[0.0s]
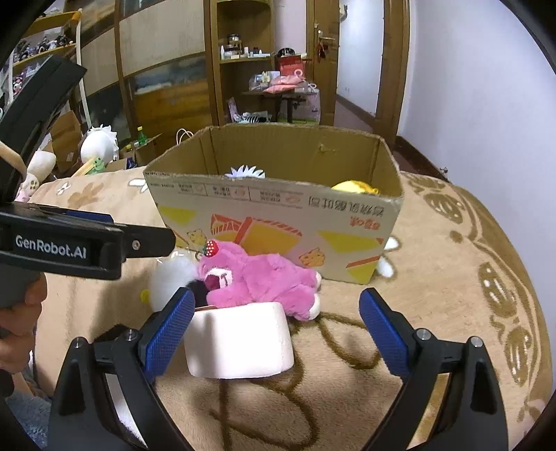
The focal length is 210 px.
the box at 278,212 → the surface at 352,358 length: 5.5 inches
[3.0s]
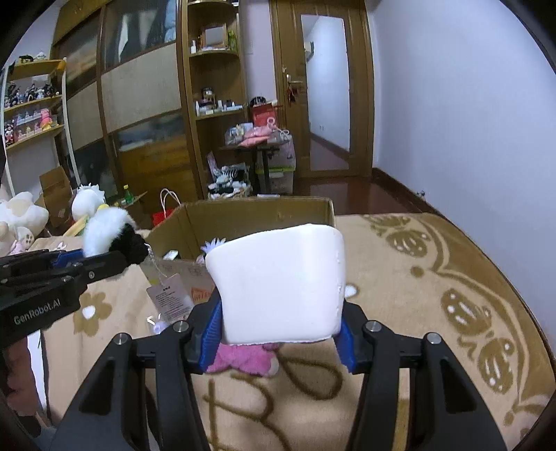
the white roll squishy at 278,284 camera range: 3.4 inches
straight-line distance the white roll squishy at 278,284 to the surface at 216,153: 61.0 inches
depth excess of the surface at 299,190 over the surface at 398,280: 59.5 inches
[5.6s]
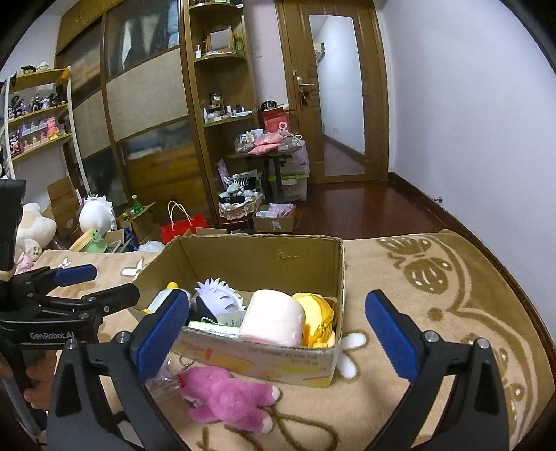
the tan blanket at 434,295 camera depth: 10.0 inches
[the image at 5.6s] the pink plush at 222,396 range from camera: 6.0 inches
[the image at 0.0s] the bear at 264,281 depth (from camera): 6.4 inches
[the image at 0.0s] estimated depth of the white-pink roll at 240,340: 4.9 inches
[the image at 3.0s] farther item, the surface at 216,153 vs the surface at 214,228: the surface at 216,153
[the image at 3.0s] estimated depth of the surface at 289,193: 66.4 inches
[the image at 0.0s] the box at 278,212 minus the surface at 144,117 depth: -39.9 inches
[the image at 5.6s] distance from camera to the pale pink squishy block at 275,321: 6.3 inches
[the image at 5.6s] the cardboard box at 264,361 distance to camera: 6.5 inches
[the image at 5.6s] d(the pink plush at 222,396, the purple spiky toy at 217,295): 5.3 inches
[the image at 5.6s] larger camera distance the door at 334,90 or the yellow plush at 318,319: the door
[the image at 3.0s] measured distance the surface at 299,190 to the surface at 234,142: 29.7 inches
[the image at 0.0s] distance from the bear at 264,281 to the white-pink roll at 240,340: 2.0 inches
